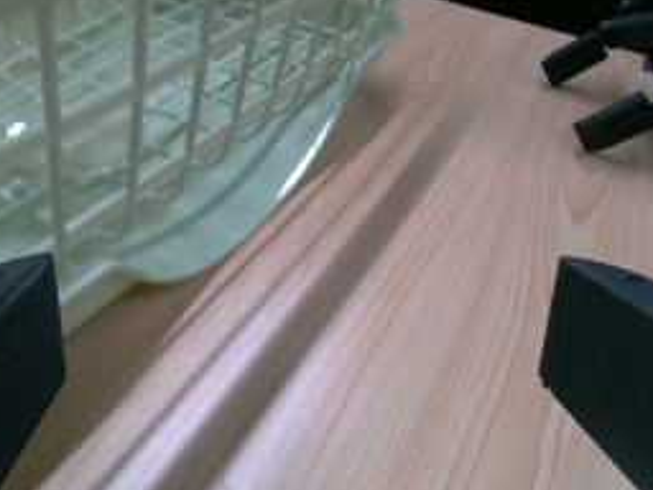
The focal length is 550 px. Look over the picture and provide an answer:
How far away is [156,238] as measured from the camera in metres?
0.234

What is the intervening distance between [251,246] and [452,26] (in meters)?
0.353

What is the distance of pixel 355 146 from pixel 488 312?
0.442 ft

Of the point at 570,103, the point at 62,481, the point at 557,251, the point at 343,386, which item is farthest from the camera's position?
the point at 570,103

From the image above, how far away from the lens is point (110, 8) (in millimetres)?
360

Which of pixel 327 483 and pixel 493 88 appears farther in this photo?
pixel 493 88

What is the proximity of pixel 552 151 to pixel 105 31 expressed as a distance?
29.7 centimetres

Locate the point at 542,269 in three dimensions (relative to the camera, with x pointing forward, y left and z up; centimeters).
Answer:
(28.5, -10.4, -1.2)

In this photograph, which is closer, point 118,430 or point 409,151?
point 118,430

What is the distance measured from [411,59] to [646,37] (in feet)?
0.512

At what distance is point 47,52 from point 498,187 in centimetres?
27.4

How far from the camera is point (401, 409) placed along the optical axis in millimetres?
212

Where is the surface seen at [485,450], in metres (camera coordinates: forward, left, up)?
(0.206, -0.056, -0.074)

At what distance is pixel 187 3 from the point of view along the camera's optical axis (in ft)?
1.266

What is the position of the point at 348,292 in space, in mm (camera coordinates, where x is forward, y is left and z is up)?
(252, -9, -21)

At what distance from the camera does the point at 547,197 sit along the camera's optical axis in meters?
0.333

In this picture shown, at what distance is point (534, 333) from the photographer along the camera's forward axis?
253 mm

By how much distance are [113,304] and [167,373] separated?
0.042m

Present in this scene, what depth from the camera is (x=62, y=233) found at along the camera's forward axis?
0.151 meters

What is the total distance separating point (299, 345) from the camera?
0.225m

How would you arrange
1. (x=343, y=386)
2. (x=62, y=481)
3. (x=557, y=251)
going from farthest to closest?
(x=557, y=251), (x=343, y=386), (x=62, y=481)

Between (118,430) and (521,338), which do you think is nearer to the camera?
(118,430)

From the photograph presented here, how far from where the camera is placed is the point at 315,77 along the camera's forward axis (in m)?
0.290
